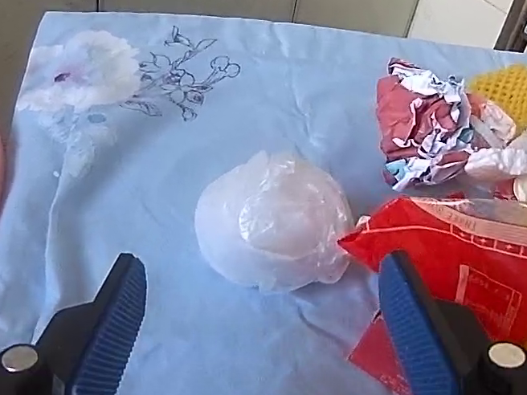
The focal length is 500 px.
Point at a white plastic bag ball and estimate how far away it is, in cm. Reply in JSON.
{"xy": [273, 223], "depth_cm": 18.2}
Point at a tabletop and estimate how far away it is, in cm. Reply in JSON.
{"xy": [124, 171], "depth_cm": 25.0}
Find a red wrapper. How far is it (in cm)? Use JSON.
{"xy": [462, 259], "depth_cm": 16.7}
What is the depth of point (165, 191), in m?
0.245
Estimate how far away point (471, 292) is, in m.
0.166
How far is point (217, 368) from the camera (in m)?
0.179
